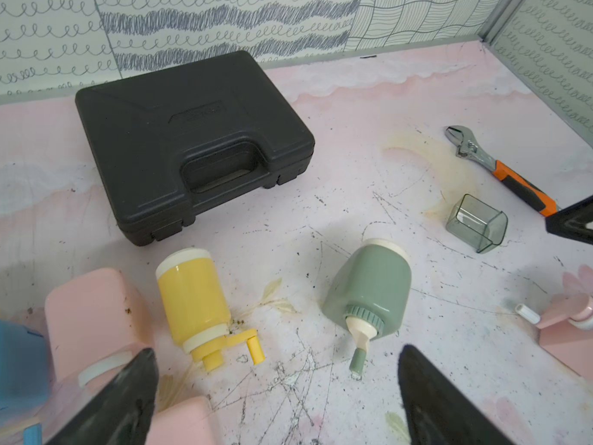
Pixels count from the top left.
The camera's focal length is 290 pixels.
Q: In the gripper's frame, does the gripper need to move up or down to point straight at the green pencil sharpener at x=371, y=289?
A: Down
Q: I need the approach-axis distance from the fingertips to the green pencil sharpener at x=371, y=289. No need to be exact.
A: 12 cm
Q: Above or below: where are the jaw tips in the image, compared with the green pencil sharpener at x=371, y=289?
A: Below
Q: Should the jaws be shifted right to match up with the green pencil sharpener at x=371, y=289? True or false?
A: True
